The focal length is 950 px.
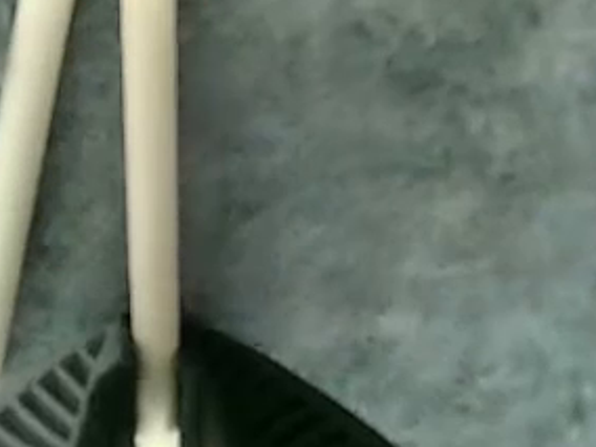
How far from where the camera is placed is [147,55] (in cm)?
10.4

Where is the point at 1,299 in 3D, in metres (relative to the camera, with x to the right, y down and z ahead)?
(-0.036, 0.009, 0.116)

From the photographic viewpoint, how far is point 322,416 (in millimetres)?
106

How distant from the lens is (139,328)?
12.0cm

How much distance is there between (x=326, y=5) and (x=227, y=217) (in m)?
0.028

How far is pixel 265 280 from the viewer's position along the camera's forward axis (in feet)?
0.392

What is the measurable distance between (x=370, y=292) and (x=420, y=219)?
0.038 ft

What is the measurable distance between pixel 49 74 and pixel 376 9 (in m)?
0.037

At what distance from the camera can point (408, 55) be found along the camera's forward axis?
108mm

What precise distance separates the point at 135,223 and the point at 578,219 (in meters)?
0.054

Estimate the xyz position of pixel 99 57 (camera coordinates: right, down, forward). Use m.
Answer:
(-0.022, -0.019, 0.106)

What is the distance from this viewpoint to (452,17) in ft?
0.348

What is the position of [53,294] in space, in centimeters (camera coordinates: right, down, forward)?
(-3.1, 0.9, 12.0)

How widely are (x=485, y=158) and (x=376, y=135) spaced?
0.013 metres

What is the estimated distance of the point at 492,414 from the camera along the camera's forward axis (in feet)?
0.432

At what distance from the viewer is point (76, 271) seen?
0.118m

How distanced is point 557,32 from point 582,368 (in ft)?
0.151

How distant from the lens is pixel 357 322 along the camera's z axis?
0.123m
